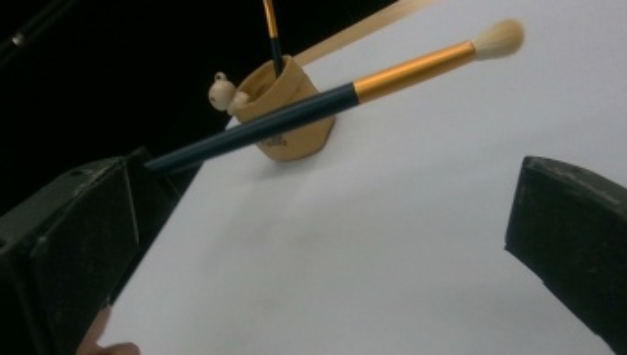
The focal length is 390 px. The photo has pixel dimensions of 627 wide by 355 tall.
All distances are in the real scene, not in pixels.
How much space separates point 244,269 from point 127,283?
0.226 metres

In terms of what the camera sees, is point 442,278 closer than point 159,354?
Yes

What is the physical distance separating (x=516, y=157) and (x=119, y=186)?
0.211 meters

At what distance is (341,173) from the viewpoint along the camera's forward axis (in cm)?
32.2

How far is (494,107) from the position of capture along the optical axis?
0.261 meters

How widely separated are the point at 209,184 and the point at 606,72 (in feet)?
1.321

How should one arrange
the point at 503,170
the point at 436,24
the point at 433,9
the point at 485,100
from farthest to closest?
the point at 433,9, the point at 436,24, the point at 485,100, the point at 503,170

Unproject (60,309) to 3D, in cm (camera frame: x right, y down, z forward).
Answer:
(-4.2, 2.2, 6.2)

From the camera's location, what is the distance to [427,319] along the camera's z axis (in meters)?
0.196

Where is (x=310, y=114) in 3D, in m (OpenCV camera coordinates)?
(-0.001, -0.019, 0.119)

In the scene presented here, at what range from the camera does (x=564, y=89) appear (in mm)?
234

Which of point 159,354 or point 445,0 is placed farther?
point 445,0

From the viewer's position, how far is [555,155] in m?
0.210

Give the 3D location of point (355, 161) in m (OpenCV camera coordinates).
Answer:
(0.034, -0.013, 0.321)

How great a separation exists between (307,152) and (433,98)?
0.121 metres

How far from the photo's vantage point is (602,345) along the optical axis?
0.148m

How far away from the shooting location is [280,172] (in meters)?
0.392

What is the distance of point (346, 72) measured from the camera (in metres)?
0.439

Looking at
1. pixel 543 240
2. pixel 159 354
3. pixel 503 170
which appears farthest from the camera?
pixel 159 354

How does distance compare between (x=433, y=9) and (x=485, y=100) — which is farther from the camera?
(x=433, y=9)

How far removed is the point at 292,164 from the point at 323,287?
0.159m

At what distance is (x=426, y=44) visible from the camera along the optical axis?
0.368m

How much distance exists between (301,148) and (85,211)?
0.297 metres
